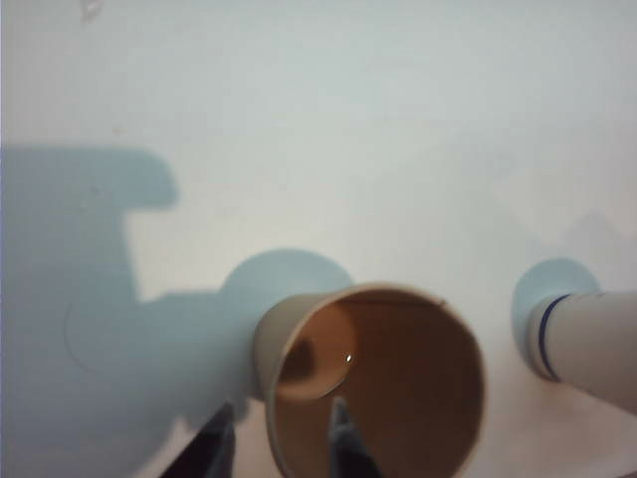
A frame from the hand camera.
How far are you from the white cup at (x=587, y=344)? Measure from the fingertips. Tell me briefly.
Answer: Looks like 196 millimetres.
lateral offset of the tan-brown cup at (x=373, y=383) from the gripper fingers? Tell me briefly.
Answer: My estimate is 30 millimetres right.
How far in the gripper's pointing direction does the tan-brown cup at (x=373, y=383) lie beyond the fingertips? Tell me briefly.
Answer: 86 millimetres in the pointing direction.
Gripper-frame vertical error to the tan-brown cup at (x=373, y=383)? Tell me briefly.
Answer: Move 79 millimetres down.
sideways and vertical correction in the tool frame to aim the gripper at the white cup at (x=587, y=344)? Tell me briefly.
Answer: You'd move 140 millimetres right and 78 millimetres down.
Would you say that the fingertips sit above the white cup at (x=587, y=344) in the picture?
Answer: No.
